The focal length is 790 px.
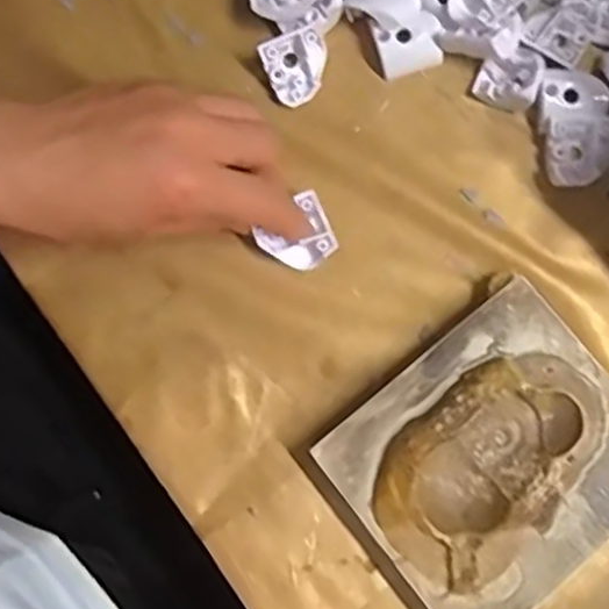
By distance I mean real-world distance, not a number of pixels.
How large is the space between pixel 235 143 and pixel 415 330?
0.116m

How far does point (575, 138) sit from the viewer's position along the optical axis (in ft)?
1.155

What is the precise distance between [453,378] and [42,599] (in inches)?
8.55

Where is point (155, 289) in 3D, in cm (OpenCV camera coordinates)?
(-6.8, -0.8, 37.3)

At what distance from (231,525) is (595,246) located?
204 millimetres

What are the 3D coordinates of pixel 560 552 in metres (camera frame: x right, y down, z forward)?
(0.102, 0.098, 0.320)

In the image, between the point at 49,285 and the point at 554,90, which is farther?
the point at 49,285

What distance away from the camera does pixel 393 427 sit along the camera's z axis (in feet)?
1.084

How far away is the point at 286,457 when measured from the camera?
361 millimetres

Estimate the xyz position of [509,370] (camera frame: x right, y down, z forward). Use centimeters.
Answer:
(8.4, 2.6, 32.1)

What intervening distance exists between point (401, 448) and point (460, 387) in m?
0.034

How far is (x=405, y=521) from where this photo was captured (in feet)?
1.058

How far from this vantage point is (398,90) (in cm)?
36.7

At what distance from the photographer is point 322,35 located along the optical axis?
0.369 m

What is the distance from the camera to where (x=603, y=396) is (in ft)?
1.058

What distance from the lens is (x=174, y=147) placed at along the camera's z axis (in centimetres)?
30.7

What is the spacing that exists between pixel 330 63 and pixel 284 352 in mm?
138

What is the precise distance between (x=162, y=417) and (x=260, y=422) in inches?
1.77

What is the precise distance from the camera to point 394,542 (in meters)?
0.325

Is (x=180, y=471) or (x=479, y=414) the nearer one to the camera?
(x=479, y=414)

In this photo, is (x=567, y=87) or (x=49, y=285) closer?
(x=567, y=87)
